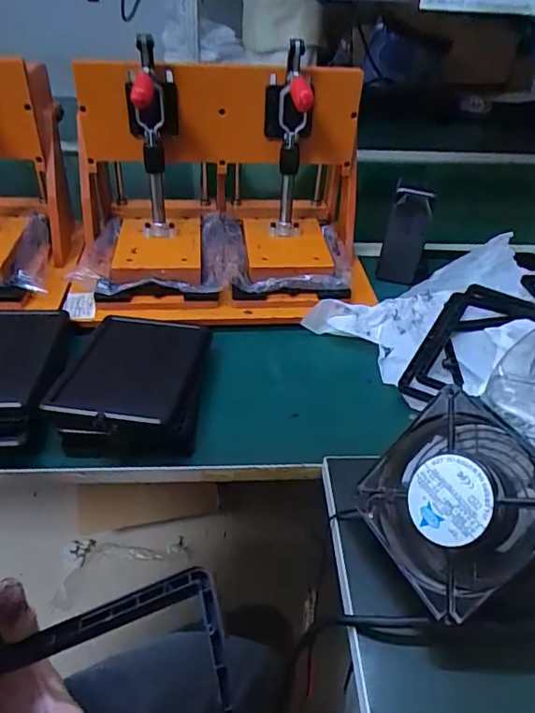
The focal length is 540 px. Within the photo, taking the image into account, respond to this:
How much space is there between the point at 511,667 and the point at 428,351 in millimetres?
312

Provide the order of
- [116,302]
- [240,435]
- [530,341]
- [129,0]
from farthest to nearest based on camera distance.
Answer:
[129,0] > [116,302] > [240,435] > [530,341]

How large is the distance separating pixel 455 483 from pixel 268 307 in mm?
340

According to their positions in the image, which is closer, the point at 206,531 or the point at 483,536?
the point at 483,536

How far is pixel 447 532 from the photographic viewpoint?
0.36 meters

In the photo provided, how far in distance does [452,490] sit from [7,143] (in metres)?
0.63

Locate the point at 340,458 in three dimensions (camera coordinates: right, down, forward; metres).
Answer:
(0.066, 0.092, 0.483)

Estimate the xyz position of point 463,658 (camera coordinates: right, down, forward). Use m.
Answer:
(0.127, 0.195, 0.348)

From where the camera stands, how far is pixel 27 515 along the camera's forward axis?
1317 millimetres

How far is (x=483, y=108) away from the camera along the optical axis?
55.05 inches

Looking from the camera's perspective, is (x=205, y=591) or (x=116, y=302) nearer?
(x=205, y=591)

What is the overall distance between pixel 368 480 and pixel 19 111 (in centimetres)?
56.1

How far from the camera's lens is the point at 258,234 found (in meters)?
0.72

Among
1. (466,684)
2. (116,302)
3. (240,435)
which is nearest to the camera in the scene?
(466,684)

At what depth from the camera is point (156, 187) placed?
2.154 feet

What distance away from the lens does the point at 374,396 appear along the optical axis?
56.6cm

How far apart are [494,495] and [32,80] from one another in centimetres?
64.6

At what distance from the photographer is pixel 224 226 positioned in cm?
73.1

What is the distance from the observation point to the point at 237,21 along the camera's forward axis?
2.42 meters

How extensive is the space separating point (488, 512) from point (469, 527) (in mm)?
16

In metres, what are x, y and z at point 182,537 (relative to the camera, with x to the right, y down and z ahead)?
(-0.199, 0.426, 1.265)

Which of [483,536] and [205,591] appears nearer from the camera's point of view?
[205,591]

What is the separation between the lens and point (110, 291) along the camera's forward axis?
0.63 metres
